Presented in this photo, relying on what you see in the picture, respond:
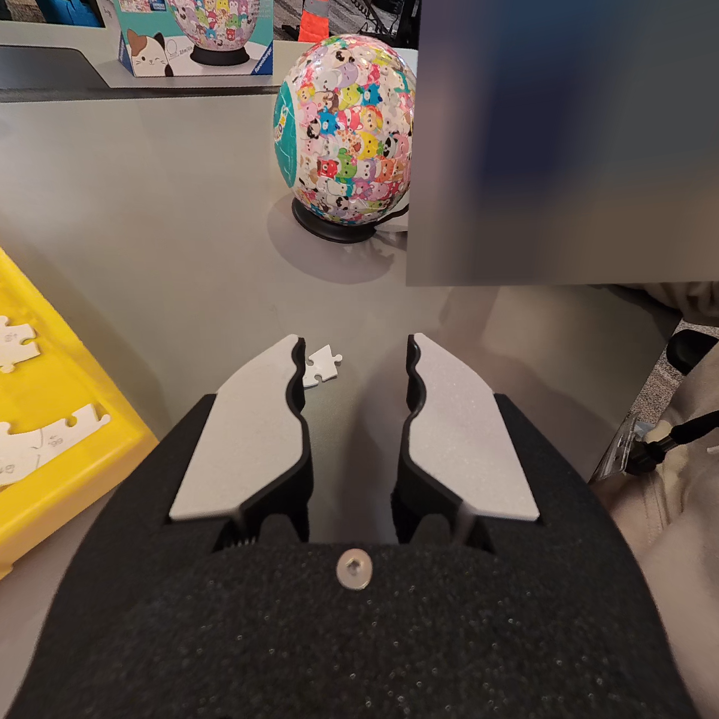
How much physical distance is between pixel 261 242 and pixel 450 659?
29.2 cm

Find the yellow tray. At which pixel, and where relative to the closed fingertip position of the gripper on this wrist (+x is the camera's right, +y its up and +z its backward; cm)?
[78, 486], offset (-10.9, -5.9, 2.5)

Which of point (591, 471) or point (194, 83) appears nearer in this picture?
point (591, 471)

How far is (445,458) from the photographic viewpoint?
7.2 centimetres

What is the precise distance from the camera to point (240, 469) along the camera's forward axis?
6.9 cm

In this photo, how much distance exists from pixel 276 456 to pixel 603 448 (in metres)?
0.289

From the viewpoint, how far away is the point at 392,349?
248mm

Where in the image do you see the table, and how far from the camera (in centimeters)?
[155, 218], 25.7 centimeters

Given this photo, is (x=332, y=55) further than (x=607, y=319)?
No

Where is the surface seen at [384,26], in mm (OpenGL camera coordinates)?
(237, 3226, -2918)

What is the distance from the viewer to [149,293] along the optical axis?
22.0cm

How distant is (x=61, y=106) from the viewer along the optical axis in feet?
0.984

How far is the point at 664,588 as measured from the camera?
0.185 metres

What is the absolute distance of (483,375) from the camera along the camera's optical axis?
0.845 ft

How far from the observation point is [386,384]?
23.0 centimetres

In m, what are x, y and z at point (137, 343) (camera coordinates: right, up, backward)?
(-0.147, 0.011, -0.199)

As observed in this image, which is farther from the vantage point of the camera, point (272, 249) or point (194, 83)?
point (194, 83)

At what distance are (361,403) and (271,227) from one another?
191mm

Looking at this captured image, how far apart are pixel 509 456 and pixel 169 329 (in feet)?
0.726
